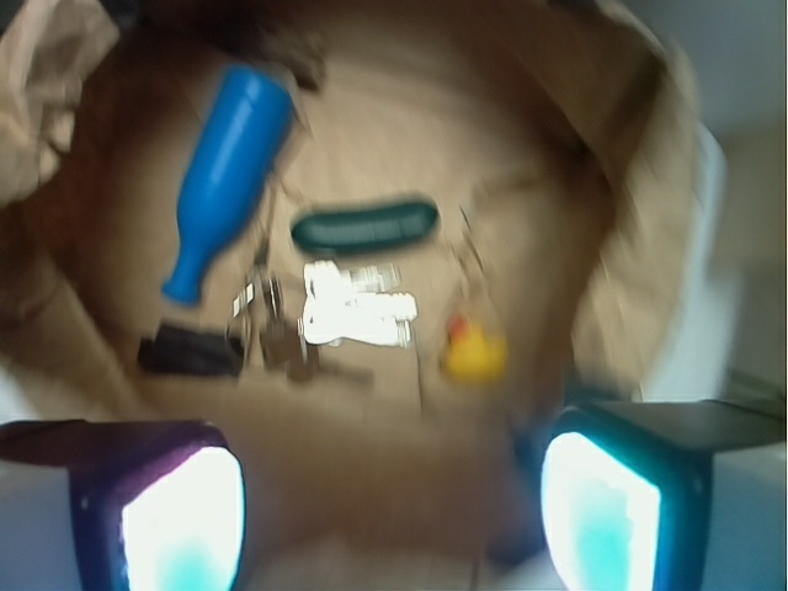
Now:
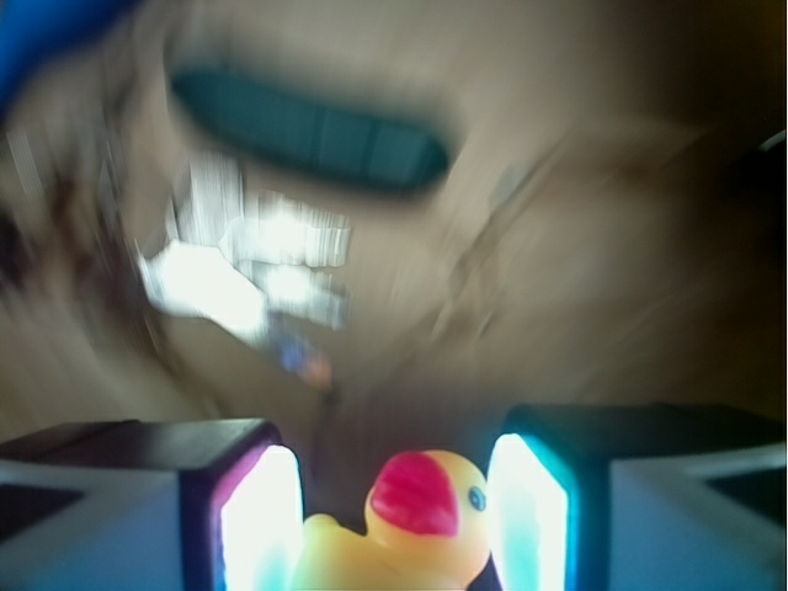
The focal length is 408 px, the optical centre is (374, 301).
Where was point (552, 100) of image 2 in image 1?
[470, 160]
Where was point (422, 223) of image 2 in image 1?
[433, 247]
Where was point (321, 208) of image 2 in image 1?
[381, 262]
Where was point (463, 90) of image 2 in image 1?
[425, 175]
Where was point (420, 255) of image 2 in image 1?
[439, 263]
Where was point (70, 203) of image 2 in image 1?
[256, 312]
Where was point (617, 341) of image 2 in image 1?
[555, 263]
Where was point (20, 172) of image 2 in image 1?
[221, 308]
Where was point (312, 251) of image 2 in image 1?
[385, 285]
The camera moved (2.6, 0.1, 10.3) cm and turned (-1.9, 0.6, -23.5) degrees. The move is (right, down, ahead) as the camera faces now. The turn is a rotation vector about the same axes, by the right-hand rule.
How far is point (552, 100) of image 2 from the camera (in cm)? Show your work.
In image 1: (470, 160)
Lens distortion: small
Without the rotation = (470, 160) rotated by (1.9, -0.6, 23.5) degrees = (518, 195)
Parallax in y = 195 − 100 = 95 px
Pixels from centre = 195 − 301 = -106 px
Depth = (focal length × move down − pixels from centre × move ahead) ÷ parallax = (408 × 0.1 − (-106) × 10.3) ÷ 95 = (40.8 − (-1091.8)) ÷ 95 = 1132.6 ÷ 95 = 11.9 cm
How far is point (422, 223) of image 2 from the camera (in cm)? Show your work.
In image 1: (433, 247)
Lens distortion: small
Without the rotation = (433, 247) rotated by (1.9, -0.6, 23.5) degrees = (448, 261)
Parallax in y = 261 − 223 = 38 px
Pixels from centre = 261 − 301 = -40 px
Depth = (focal length × move down − pixels from centre × move ahead) ÷ parallax = (408 × 0.1 − (-40) × 10.3) ÷ 38 = (40.8 − (-412)) ÷ 38 = 452.8 ÷ 38 = 11.9 cm
